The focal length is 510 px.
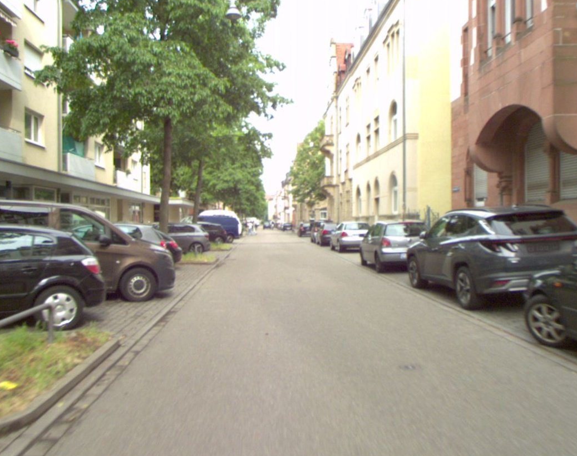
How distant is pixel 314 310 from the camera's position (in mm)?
9094

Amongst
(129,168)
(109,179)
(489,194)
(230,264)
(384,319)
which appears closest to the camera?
(384,319)

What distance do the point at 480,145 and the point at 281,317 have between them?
7.99 meters

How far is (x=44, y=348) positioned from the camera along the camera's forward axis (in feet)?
19.5

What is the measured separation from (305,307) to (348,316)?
1145mm

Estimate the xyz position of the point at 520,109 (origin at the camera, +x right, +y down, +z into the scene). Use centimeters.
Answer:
(524, -270, 1183)

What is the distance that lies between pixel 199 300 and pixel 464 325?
5.40m

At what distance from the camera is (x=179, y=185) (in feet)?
203

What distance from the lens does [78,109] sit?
1735 cm

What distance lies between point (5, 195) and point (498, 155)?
56.6 feet

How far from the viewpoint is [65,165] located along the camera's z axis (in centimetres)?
2399

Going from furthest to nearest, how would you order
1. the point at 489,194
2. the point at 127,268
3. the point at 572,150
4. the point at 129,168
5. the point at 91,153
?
the point at 129,168, the point at 91,153, the point at 489,194, the point at 572,150, the point at 127,268

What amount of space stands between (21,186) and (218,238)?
1192cm

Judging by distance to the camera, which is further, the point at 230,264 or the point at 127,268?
the point at 230,264

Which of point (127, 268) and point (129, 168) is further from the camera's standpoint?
point (129, 168)

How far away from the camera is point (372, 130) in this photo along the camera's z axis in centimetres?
3102

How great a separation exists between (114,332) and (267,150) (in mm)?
23263

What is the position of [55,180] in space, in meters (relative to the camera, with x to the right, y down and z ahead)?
(-9.24, -1.86, 19.50)

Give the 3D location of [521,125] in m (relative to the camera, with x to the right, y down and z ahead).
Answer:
(5.90, -2.61, 13.30)

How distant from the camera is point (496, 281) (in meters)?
7.56

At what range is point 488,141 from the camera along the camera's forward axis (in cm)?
1346

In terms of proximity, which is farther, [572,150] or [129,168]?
[129,168]

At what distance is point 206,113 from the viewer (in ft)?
47.8
